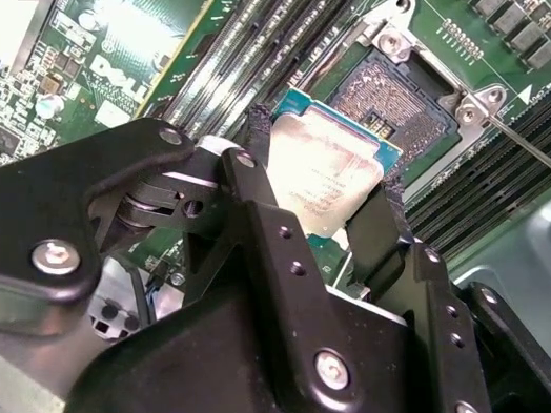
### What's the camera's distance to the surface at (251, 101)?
Maybe 17.9 cm.

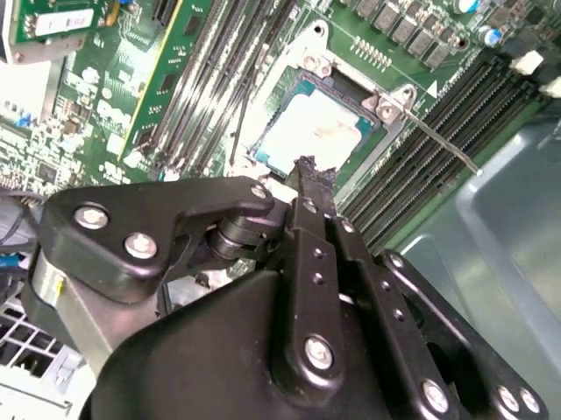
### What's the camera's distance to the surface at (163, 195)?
Maybe 8.8 cm.

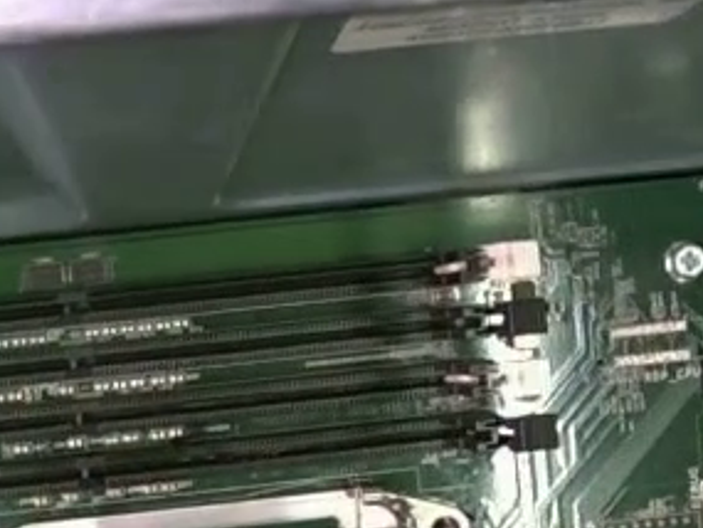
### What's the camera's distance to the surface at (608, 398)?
Maybe 19.9 cm.

